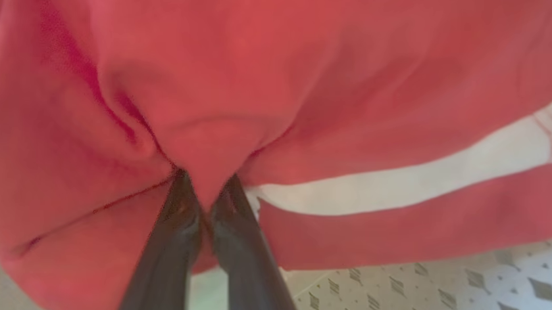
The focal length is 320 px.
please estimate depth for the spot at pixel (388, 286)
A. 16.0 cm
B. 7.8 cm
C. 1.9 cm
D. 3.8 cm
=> A
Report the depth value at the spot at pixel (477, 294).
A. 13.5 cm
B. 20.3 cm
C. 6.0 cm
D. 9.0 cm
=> A
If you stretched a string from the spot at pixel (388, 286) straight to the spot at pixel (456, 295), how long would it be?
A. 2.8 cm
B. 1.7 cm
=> A
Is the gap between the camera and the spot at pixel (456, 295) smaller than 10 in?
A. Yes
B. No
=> A
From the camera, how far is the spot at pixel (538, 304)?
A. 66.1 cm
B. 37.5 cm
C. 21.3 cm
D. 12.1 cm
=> D
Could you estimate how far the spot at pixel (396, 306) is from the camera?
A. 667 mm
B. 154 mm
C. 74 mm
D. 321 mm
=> B
